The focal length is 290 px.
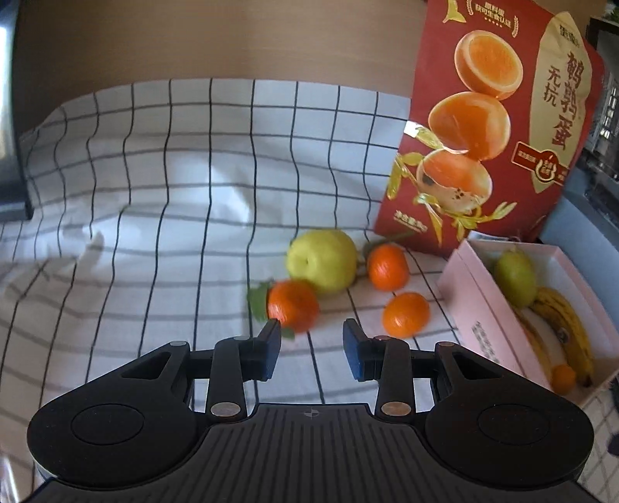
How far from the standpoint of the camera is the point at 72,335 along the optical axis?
0.614 ft

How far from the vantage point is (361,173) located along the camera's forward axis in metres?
0.355

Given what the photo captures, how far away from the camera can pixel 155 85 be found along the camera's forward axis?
245 millimetres

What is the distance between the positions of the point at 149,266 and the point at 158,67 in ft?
0.710

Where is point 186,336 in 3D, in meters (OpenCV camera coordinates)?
(-0.102, 0.067, 0.217)

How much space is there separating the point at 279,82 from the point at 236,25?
0.083 m

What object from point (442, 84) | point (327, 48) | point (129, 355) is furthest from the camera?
point (327, 48)

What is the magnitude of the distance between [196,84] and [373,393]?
0.343 m

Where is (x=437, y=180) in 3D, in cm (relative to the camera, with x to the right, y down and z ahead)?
(13.5, -8.0, 28.0)

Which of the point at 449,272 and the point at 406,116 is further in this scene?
the point at 406,116

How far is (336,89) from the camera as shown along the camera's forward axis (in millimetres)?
286

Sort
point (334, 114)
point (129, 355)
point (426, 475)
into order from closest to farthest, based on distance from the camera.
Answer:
point (426, 475) → point (129, 355) → point (334, 114)

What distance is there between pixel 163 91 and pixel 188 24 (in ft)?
0.269

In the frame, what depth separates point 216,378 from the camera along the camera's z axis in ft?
0.239

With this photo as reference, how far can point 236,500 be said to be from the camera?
0.036 m

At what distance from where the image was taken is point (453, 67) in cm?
20.7

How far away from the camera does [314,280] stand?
239mm

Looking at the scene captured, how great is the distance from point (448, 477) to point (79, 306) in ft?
0.980

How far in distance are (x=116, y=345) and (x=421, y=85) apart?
0.365 m

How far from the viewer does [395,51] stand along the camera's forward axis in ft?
0.858

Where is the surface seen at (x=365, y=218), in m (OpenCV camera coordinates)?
(0.068, -0.046, 0.347)

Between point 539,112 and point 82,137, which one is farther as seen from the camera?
point 82,137

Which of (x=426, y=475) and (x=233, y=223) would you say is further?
(x=233, y=223)
